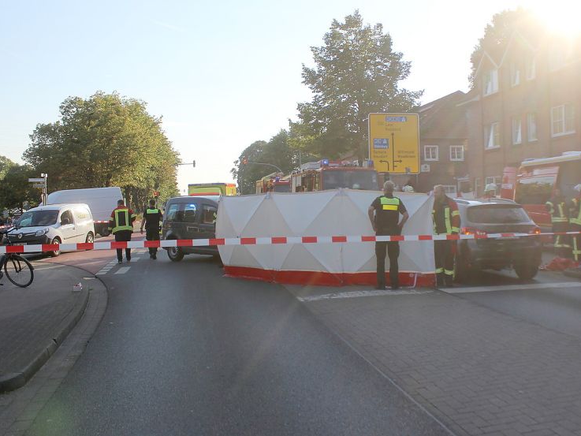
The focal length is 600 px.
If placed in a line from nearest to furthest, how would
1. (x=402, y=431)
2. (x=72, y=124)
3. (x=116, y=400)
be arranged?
(x=402, y=431) < (x=116, y=400) < (x=72, y=124)

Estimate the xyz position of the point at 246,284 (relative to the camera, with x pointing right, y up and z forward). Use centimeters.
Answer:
(-86, -130, 1184)

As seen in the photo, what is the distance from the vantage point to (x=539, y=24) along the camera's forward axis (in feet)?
98.1

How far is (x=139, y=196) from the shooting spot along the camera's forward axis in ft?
266

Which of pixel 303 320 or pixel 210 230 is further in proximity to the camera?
pixel 210 230

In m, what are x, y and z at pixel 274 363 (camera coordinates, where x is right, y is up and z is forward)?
(-0.15, -1.42, 5.92)

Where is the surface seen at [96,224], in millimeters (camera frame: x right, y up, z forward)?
(-10092, -329, 31966)

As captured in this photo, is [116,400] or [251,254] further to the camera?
[251,254]

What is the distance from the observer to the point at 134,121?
61022mm

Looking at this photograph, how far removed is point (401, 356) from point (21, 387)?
11.6ft

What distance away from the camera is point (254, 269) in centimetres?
1246

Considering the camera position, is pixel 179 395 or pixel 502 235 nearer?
pixel 179 395

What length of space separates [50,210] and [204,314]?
15421mm

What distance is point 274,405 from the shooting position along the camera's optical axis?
467 cm

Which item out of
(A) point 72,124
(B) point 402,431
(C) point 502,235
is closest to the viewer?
(B) point 402,431

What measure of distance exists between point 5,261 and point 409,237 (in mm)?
8093

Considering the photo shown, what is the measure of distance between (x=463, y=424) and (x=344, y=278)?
6938mm

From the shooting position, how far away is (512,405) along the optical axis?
14.6 ft

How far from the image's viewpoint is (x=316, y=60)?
43.9 meters

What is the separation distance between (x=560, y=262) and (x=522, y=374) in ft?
28.3

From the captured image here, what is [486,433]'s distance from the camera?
3.96m

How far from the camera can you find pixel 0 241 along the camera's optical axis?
18.6 meters

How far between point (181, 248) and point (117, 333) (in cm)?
903
